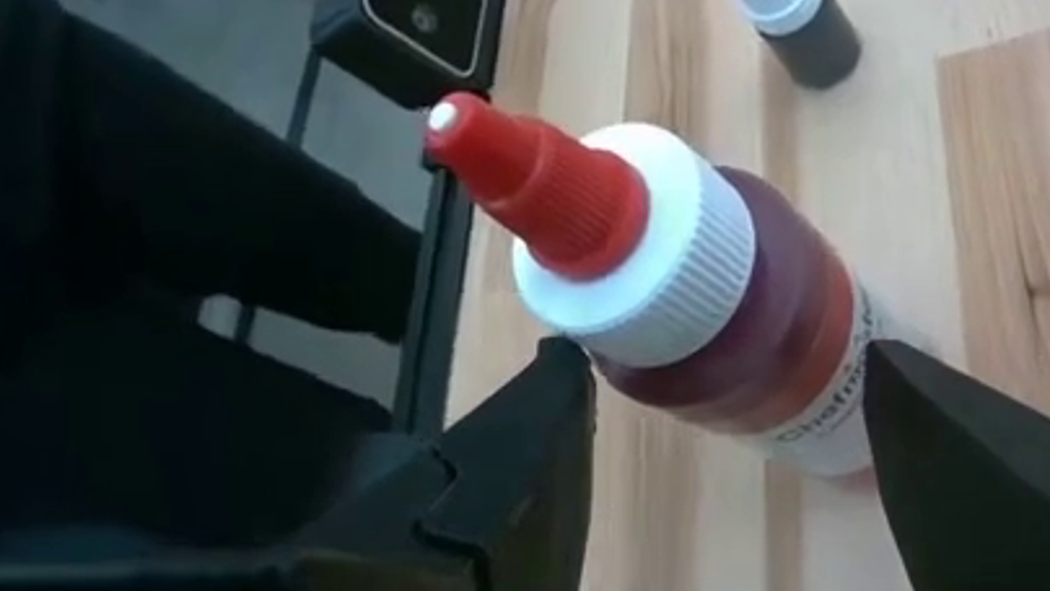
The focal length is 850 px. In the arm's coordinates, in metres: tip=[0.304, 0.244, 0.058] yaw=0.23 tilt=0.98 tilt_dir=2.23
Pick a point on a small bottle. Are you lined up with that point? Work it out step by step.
Small bottle: at (675, 263)
Going straight down, the gripper lands at: (733, 374)
Offset right in the picture ≈ 0.007 m, after correcting for the viewing angle (in raw pixels, the point is left of the landing spot)
Offset up in the picture ≈ 0.003 m
Picture right, in the arm's axes = (cos(yaw), sin(yaw)) = (cos(0.23), sin(0.23)) = (0.974, 0.228)
Picture up, in the arm's axes = (-sin(yaw), cos(yaw)) = (-0.228, 0.974)
Move = offset right × picture right + offset up × picture up = 0.007 × (0.974, 0.228) + 0.003 × (-0.228, 0.974) = (0.006, 0.005) m
New position = tip + move = (0.304, 0.244) + (0.006, 0.005) = (0.310, 0.249) m
Distance to move = √(0.006² + 0.005²) = 0.008 m
Lined up (within 0.02 m)? 0.008 < 0.02, so yes
